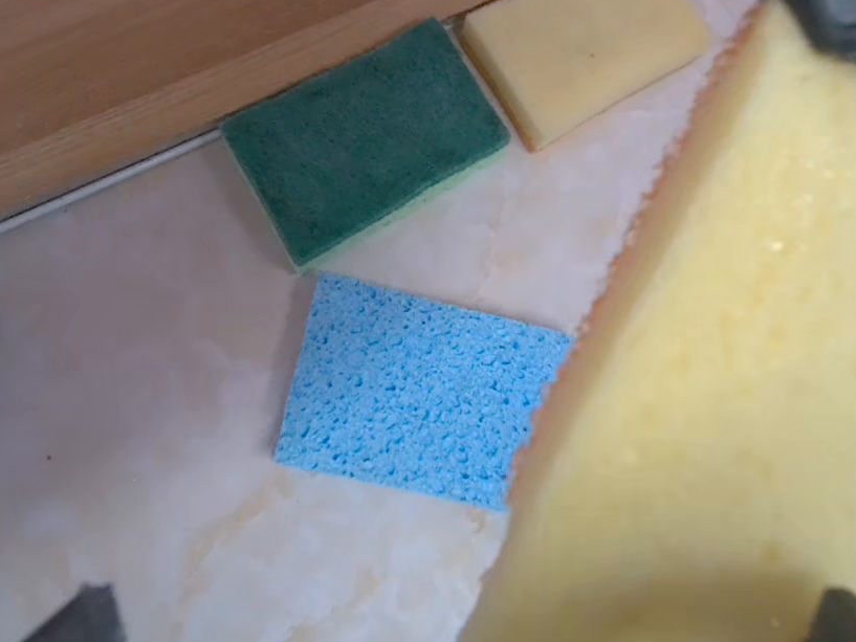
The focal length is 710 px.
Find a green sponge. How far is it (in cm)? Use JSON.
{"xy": [355, 142], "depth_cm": 31.4}
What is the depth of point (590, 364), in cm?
9.6
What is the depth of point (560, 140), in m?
0.359
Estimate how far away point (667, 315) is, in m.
0.091
